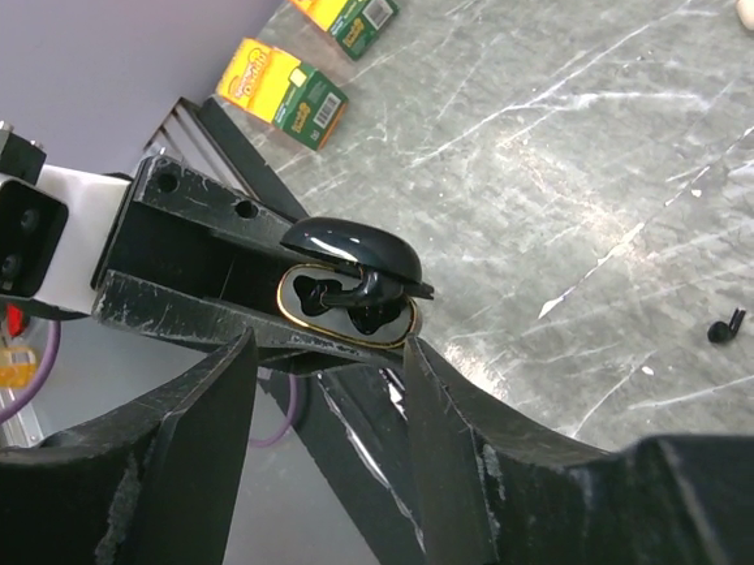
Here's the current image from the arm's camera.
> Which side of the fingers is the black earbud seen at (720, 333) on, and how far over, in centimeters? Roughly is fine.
27 centimeters right
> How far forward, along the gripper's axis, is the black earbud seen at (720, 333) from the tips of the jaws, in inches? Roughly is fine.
5 inches
